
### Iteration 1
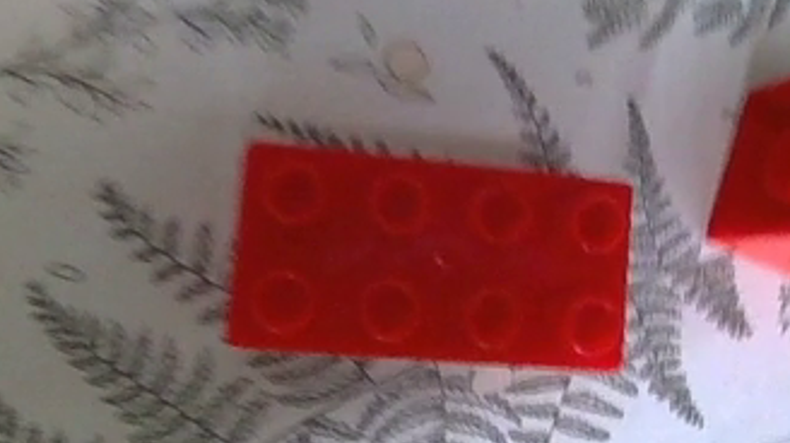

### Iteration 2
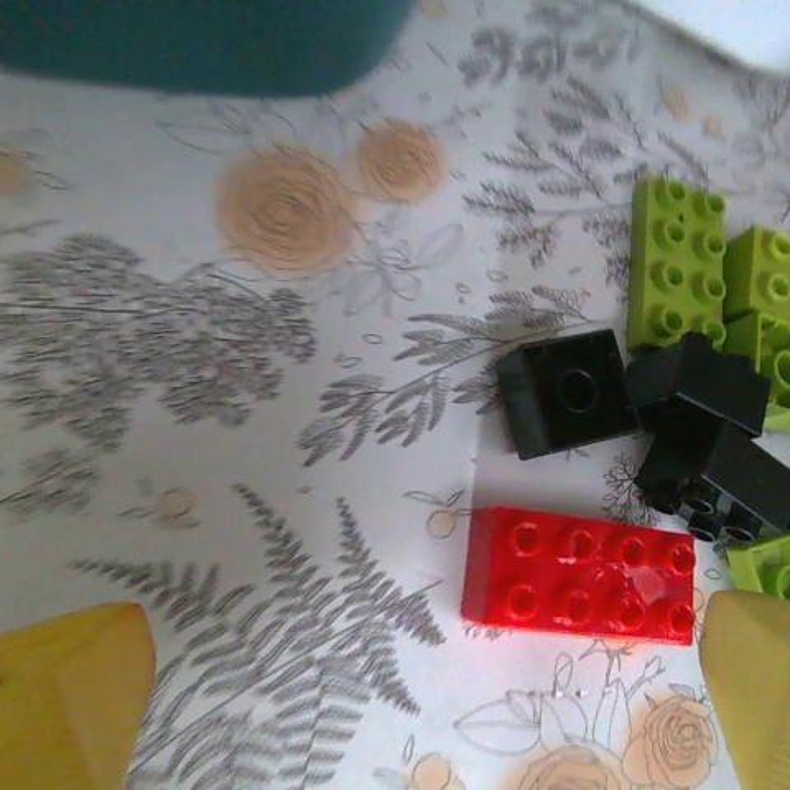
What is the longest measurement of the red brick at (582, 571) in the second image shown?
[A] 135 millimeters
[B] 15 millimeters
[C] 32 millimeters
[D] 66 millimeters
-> D
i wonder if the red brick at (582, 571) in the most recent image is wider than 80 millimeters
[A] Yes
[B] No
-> B
